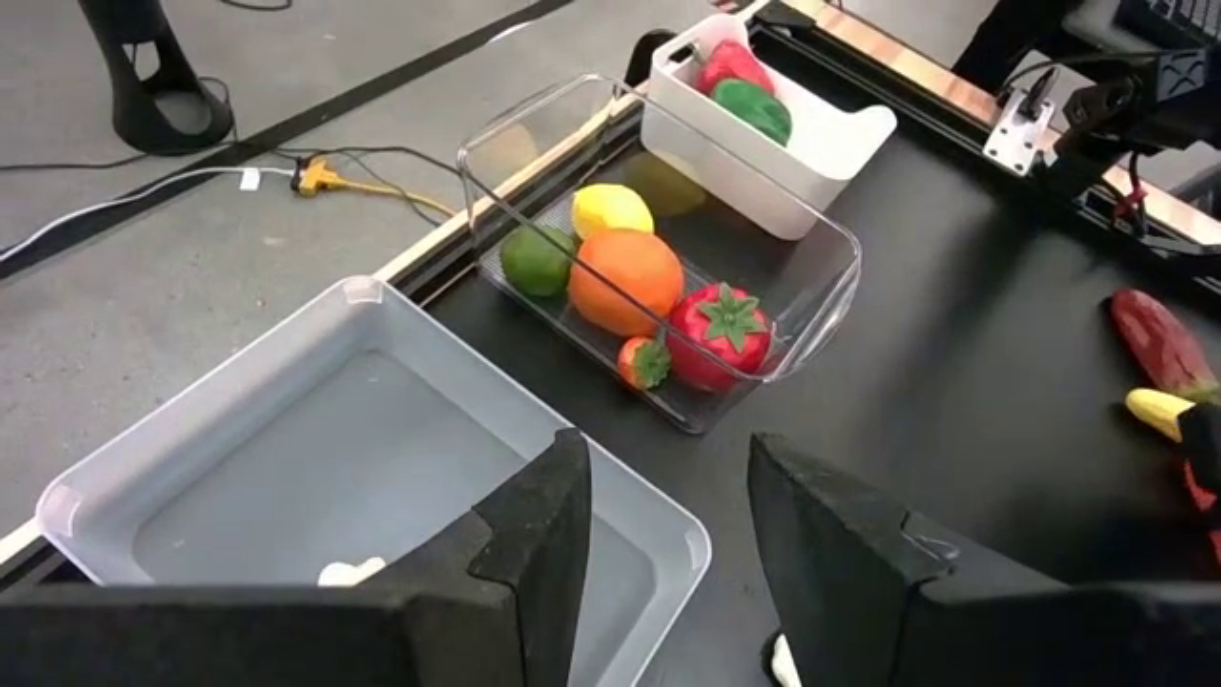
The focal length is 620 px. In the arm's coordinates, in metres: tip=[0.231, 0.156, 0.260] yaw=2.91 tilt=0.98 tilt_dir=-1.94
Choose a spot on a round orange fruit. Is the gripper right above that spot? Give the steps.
Round orange fruit: at (630, 256)
Going straight down, the gripper lands at: (540, 674)
Offset right in the picture ≈ 0.035 m
Offset up in the picture ≈ 0.232 m
Picture right, in the arm's axes = (cos(yaw), sin(yaw)) = (cos(2.91), sin(2.91)) = (-0.973, 0.230)
Picture up, in the arm's axes = (-sin(yaw), cos(yaw)) = (-0.230, -0.973)
Move = offset right × picture right + offset up × picture up = 0.035 × (-0.973, 0.230) + 0.232 × (-0.230, -0.973) = (-0.087, -0.218) m
Target = tip + move = (0.231, 0.156) + (-0.087, -0.218) = (0.144, -0.062) m
Distance to move = √((-0.087)² + (-0.218)²) = 0.235 m
Lined up (within 0.02 m)? 0.235 ≥ 0.02, so no
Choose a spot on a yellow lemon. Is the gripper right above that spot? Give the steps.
Yellow lemon: at (607, 207)
Going straight down, the gripper lands at: (540, 674)
Offset right in the picture ≈ 0.023 m
Offset up in the picture ≈ 0.300 m
Picture right, in the arm's axes = (cos(yaw), sin(yaw)) = (cos(2.91), sin(2.91)) = (-0.973, 0.230)
Picture up, in the arm's axes = (-sin(yaw), cos(yaw)) = (-0.230, -0.973)
Move = offset right × picture right + offset up × picture up = 0.023 × (-0.973, 0.230) + 0.300 × (-0.230, -0.973) = (-0.091, -0.287) m
Target = tip + move = (0.231, 0.156) + (-0.091, -0.287) = (0.140, -0.131) m
Distance to move = √((-0.091)² + (-0.287)²) = 0.301 m
Lined up (within 0.02 m)? 0.301 ≥ 0.02, so no
